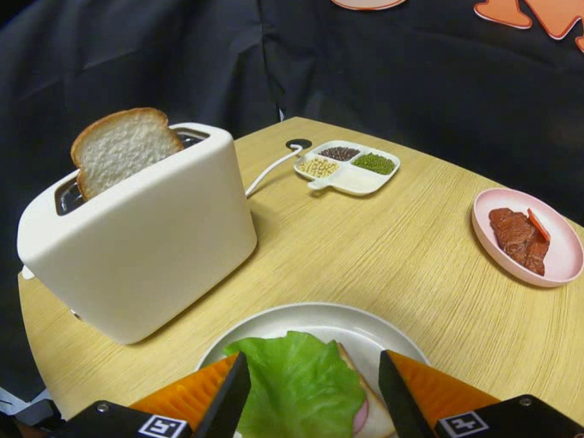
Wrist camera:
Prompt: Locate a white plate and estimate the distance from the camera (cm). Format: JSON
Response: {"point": [316, 323], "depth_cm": 23.7}

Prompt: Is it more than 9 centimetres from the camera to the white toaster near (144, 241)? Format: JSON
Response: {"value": true}

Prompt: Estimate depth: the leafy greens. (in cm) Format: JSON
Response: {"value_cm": 16.0}

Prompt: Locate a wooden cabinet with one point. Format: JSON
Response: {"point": null}

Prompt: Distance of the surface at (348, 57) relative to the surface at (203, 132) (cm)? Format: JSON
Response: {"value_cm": 68.9}

